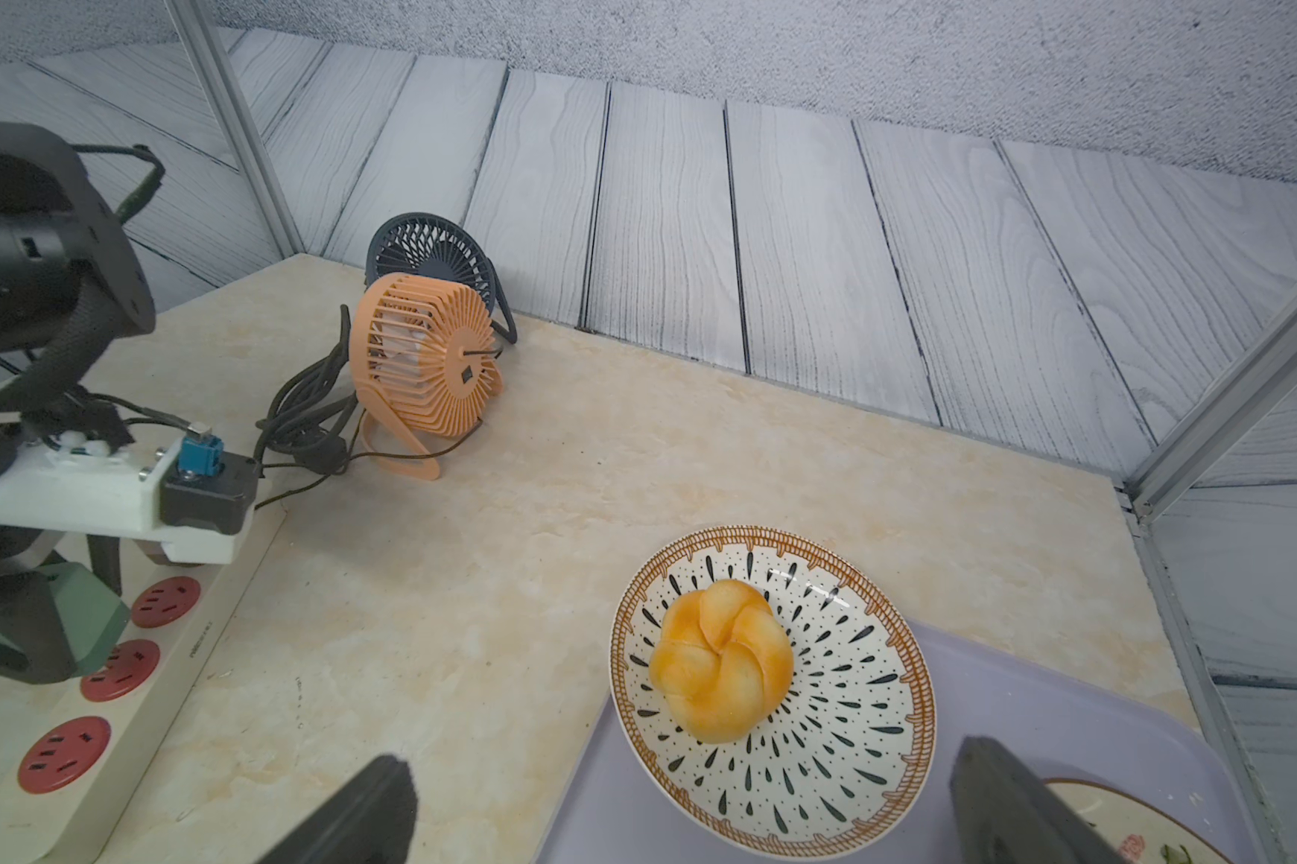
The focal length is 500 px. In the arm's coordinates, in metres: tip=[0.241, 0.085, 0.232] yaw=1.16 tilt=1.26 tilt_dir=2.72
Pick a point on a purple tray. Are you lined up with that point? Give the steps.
Purple tray: at (624, 842)
Where the gripper would land if it went straight down: below the picture
Offset right in the picture ≈ -0.009 m
Offset up in the picture ≈ 0.033 m
Picture right, in the arm's axes = (cos(yaw), sin(yaw)) = (cos(1.16), sin(1.16)) = (0.399, 0.917)
Picture up, in the arm's axes = (-sin(yaw), cos(yaw)) = (-0.917, 0.399)
Move = offset right * picture right + offset up * picture up = -0.009 * (0.399, 0.917) + 0.033 * (-0.917, 0.399) = (-0.034, 0.005) m
Target = tip + move = (0.241, 0.085) + (-0.034, 0.005) = (0.207, 0.090) m
Length of the move = sqrt((-0.034)^2 + 0.005^2) = 0.034 m
Lined up (within 0.02 m)? 0.034 >= 0.02, so no
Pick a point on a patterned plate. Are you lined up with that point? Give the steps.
Patterned plate: at (803, 789)
Where the gripper would land if it went straight down: below the picture
Offset right in the picture ≈ 0.091 m
Offset up in the picture ≈ 0.056 m
Picture right, in the arm's axes = (cos(yaw), sin(yaw)) = (cos(1.16), sin(1.16)) = (0.399, 0.917)
Picture up, in the arm's axes = (-sin(yaw), cos(yaw)) = (-0.917, 0.399)
Move = offset right * picture right + offset up * picture up = 0.091 * (0.399, 0.917) + 0.056 * (-0.917, 0.399) = (-0.015, 0.106) m
Target = tip + move = (0.241, 0.085) + (-0.015, 0.106) = (0.226, 0.191) m
Length of the move = sqrt((-0.015)^2 + 0.106^2) = 0.107 m
Lined up (within 0.02 m)? 0.107 >= 0.02, so no
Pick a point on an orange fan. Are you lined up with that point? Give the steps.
Orange fan: at (421, 337)
Where the gripper would land if it went straight down: below the picture
Offset right in the picture ≈ -0.185 m
Offset up in the picture ≈ 0.323 m
Picture right, in the arm's axes = (cos(yaw), sin(yaw)) = (cos(1.16), sin(1.16)) = (0.399, 0.917)
Picture up, in the arm's axes = (-sin(yaw), cos(yaw)) = (-0.917, 0.399)
Move = offset right * picture right + offset up * picture up = -0.185 * (0.399, 0.917) + 0.323 * (-0.917, 0.399) = (-0.370, -0.041) m
Target = tip + move = (0.241, 0.085) + (-0.370, -0.041) = (-0.129, 0.044) m
Length of the move = sqrt((-0.370)^2 + (-0.041)^2) = 0.372 m
Lined up (within 0.02 m)? 0.372 >= 0.02, so no
